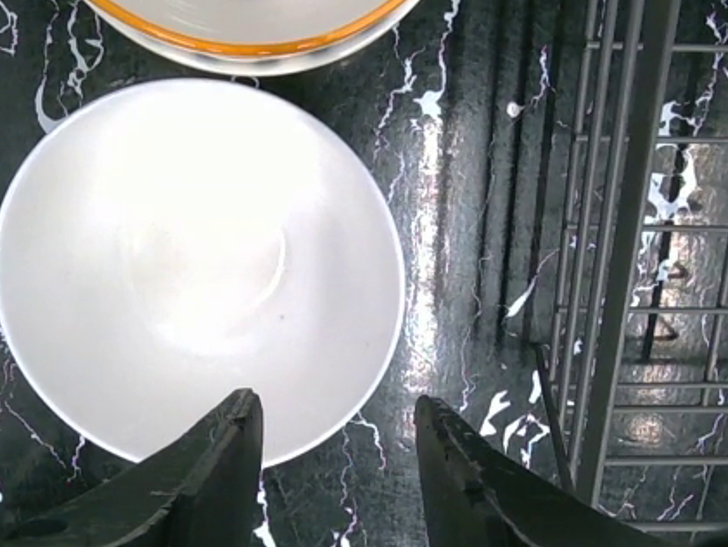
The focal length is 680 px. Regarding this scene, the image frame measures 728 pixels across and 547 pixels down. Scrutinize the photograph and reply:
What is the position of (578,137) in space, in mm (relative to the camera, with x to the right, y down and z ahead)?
(73, -46, 234)

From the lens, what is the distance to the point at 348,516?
0.944 ft

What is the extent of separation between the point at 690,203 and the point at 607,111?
0.051 m

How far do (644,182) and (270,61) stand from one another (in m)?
0.093

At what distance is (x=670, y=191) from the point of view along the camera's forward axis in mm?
262

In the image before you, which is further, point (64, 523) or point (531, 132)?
point (531, 132)

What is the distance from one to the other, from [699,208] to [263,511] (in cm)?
21.6

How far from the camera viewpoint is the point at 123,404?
21.2 cm

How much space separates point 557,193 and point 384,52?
0.272ft

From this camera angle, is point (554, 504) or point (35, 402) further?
point (35, 402)

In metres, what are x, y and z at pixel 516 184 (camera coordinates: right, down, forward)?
(0.057, -0.033, 0.257)

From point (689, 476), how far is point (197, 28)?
271 mm

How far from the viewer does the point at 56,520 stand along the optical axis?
0.075 m

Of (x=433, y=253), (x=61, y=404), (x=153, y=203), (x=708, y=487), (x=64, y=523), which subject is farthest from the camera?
(x=708, y=487)

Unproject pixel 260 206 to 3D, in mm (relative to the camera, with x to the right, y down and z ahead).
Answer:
(-38, -24, 251)

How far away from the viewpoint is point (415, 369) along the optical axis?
0.273 meters

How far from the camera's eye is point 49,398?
0.195 meters

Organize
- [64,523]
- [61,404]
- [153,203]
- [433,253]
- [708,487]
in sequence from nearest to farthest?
1. [64,523]
2. [61,404]
3. [153,203]
4. [433,253]
5. [708,487]

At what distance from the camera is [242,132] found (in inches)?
8.83

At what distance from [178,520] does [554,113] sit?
8.47 inches

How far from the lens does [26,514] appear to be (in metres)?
0.277

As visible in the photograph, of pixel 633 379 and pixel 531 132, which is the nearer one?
pixel 531 132

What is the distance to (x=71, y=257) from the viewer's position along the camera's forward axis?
209mm
